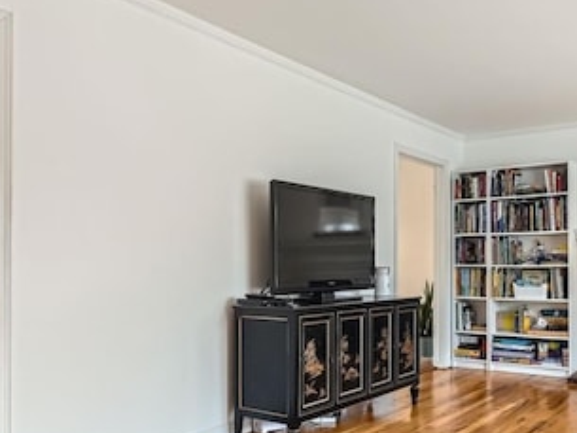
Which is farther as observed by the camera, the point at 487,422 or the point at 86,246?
the point at 487,422

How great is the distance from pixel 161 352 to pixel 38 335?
2.22 ft

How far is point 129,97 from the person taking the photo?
10.5 ft

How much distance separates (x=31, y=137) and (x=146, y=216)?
0.65m

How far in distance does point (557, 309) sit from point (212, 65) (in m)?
3.89

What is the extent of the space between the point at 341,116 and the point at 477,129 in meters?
1.96

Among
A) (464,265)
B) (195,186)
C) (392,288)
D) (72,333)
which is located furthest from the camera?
(464,265)

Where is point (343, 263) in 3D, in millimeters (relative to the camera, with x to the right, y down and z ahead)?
(386, 328, 4125)

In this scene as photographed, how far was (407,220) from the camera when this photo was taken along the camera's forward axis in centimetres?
667

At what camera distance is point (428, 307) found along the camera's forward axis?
5955mm

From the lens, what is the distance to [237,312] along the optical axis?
3616mm

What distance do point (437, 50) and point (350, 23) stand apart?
68cm

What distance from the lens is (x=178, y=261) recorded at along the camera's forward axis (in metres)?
3.40

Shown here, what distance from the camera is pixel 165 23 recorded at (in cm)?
341

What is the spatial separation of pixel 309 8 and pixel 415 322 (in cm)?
229

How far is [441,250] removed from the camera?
5.96 m

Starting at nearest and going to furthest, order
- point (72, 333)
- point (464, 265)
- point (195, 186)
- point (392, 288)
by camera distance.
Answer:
1. point (72, 333)
2. point (195, 186)
3. point (392, 288)
4. point (464, 265)

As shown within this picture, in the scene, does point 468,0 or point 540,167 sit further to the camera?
point 540,167

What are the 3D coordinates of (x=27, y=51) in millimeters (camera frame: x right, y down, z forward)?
(-1088, -688, 2859)

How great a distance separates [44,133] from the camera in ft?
9.46

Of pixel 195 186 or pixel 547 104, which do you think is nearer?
pixel 195 186

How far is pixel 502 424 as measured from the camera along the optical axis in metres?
3.66

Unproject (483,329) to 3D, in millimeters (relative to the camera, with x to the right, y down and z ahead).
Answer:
(1950, 1133, 5773)
